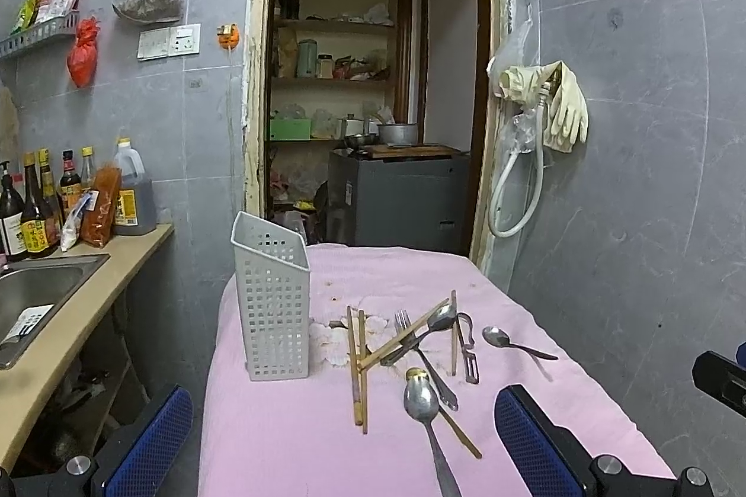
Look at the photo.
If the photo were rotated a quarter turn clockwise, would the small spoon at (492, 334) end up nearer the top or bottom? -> bottom
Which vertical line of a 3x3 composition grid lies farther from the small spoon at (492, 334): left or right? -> left
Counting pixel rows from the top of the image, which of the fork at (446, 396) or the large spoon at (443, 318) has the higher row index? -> the fork
